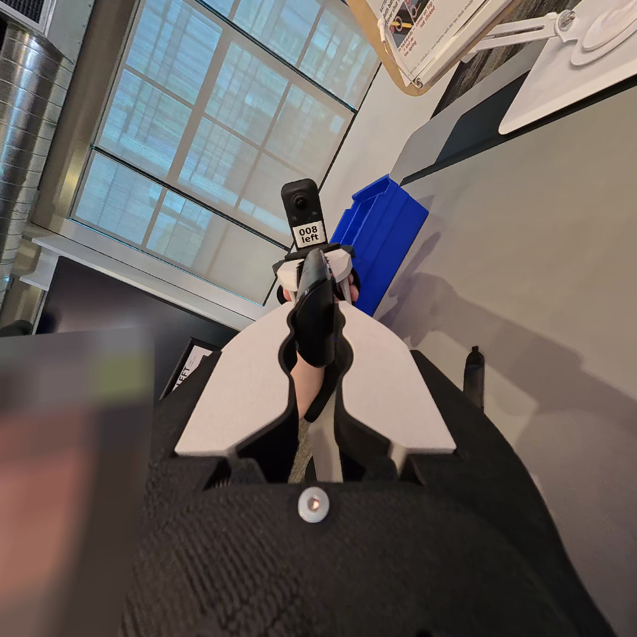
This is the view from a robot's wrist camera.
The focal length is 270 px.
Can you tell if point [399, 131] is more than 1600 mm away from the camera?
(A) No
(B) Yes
B

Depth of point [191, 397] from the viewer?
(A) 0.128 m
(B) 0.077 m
B

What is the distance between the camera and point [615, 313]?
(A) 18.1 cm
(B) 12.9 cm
A

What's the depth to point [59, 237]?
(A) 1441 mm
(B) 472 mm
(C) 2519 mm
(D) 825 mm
C

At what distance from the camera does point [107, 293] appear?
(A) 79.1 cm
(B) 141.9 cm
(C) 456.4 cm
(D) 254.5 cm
B

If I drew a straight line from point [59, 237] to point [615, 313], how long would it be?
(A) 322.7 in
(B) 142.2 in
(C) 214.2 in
B

